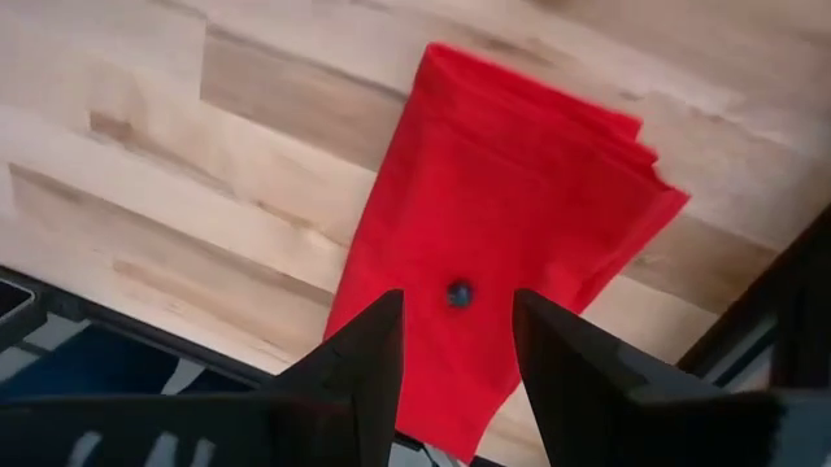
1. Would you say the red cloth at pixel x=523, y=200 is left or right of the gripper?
right
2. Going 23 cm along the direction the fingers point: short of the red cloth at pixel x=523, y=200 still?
no
